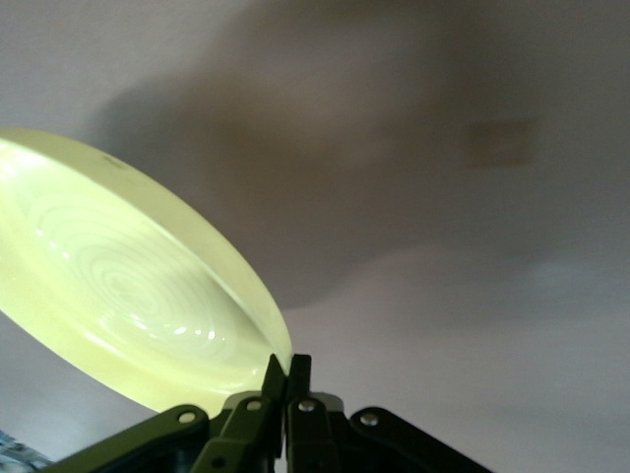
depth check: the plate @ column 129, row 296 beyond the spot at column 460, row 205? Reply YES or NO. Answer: NO
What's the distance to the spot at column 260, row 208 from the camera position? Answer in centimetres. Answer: 24.6 cm
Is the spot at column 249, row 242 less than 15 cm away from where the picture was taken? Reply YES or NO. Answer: NO
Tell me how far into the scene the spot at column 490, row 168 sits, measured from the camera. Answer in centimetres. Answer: 18.7 cm
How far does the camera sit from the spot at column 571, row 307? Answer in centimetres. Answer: 22.6 cm
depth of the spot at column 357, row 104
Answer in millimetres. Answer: 186 mm
